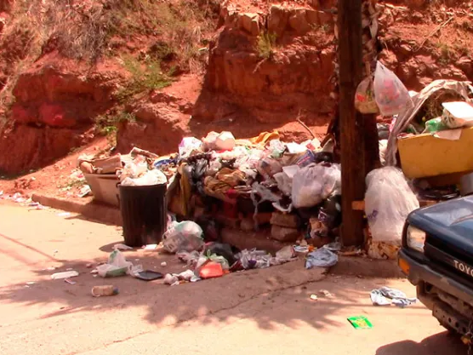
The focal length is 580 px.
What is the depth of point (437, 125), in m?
6.137
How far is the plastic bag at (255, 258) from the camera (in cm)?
641.4
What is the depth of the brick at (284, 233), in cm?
675.8
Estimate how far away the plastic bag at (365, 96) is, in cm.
582.8
